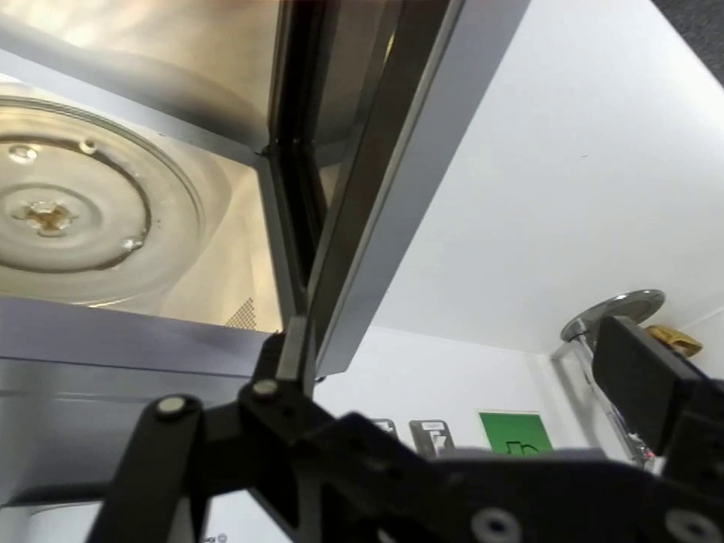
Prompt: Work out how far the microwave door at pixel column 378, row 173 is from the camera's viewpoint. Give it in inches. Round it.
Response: About 8 inches.

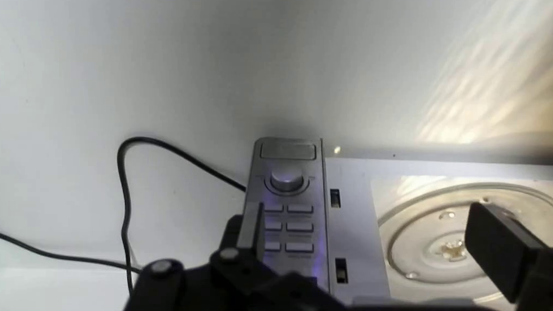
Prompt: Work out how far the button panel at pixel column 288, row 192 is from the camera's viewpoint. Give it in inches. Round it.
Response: About 14 inches.

